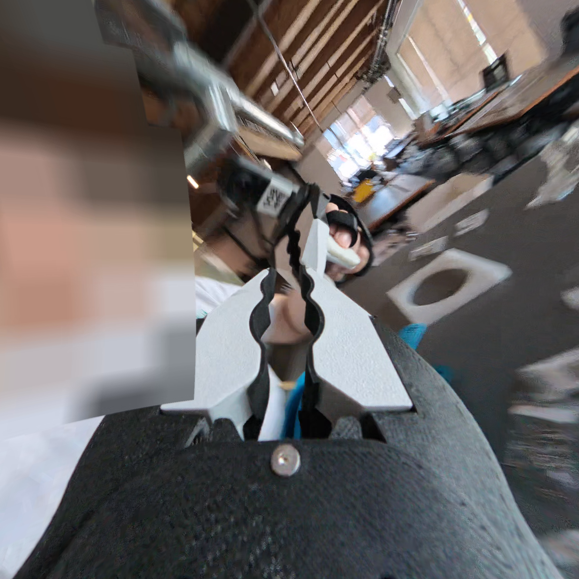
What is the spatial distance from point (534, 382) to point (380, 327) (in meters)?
0.20

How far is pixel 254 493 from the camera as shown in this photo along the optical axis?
46 mm

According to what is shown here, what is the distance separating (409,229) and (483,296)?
1312 millimetres

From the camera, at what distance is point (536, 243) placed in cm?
30.2

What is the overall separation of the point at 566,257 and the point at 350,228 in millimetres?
237

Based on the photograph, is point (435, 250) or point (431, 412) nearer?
point (431, 412)

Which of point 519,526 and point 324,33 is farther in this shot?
point 324,33

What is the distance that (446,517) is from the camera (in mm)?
43

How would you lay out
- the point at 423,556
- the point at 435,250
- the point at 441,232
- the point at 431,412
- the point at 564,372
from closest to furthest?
1. the point at 423,556
2. the point at 431,412
3. the point at 564,372
4. the point at 435,250
5. the point at 441,232

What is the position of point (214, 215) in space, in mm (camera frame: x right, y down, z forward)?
(-1317, -1297, 4281)

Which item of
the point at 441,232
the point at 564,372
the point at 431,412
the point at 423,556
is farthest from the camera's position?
the point at 441,232

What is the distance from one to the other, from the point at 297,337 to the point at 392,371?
0.47 meters

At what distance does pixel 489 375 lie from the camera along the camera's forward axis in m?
0.22

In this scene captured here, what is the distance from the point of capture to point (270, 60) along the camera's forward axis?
356.6 cm

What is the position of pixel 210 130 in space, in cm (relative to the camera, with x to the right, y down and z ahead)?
(-80.4, -162.0, 248.2)

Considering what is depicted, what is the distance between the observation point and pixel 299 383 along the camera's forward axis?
8.85 inches

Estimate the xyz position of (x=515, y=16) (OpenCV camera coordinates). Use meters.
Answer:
(3.467, -4.191, 3.747)

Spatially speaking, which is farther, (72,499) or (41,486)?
(41,486)

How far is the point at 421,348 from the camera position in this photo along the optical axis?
30.0 centimetres

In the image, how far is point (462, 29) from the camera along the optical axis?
186.30 inches

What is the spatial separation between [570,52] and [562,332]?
337.4 cm

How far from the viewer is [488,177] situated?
111.4 cm

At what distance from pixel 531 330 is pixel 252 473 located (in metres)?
0.29
